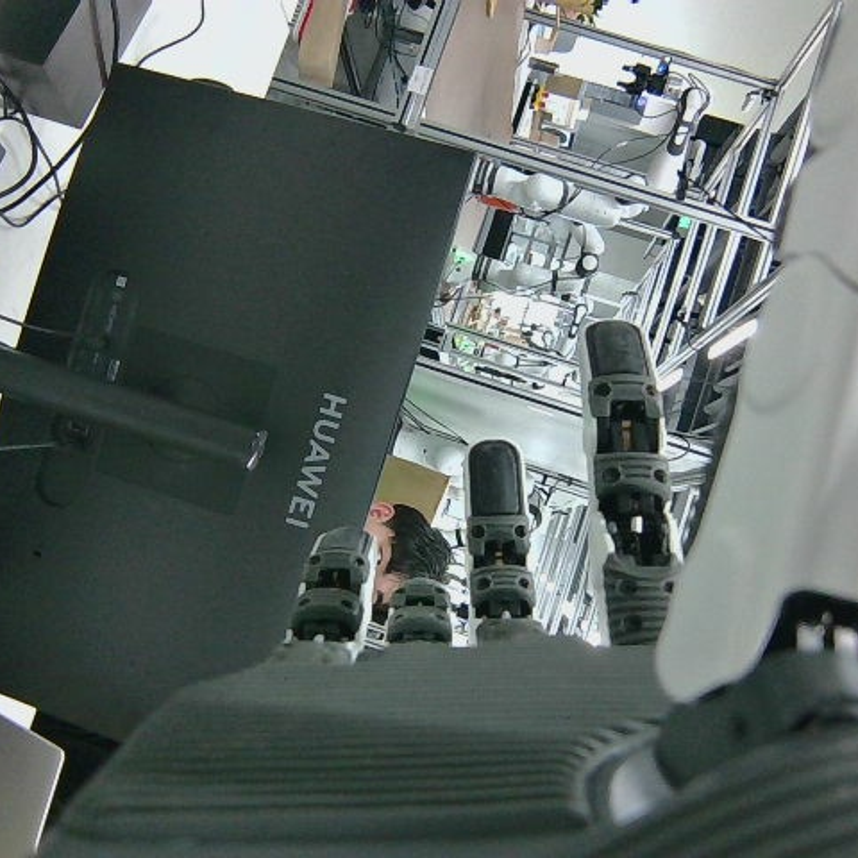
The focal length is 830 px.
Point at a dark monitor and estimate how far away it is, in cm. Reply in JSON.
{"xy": [276, 233], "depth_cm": 64.1}
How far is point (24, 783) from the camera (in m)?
0.706
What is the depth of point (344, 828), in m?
0.077
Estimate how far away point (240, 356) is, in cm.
63.8
